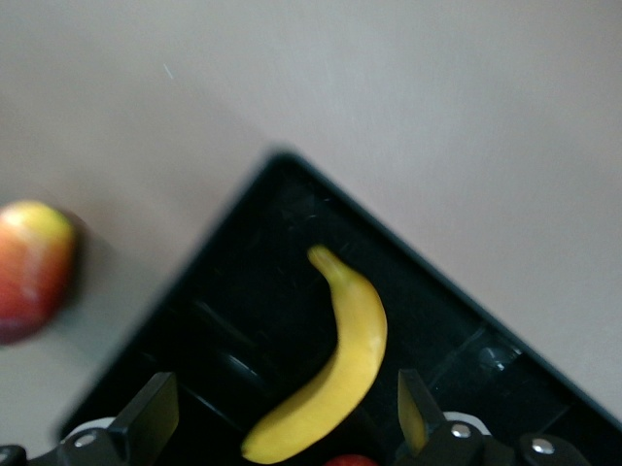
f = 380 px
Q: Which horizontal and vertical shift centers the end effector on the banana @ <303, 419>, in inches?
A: Move 0.1 in to the right and 3.8 in down.
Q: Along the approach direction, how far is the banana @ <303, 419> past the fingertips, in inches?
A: That'd be 5.0 in.
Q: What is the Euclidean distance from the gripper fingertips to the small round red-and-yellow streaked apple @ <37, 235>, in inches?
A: About 9.4 in from the small round red-and-yellow streaked apple @ <37, 235>.
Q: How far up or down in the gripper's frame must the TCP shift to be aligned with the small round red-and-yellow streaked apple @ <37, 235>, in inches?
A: For the arm to point straight at the small round red-and-yellow streaked apple @ <37, 235>, its up/down shift in gripper coordinates is 2.1 in up.
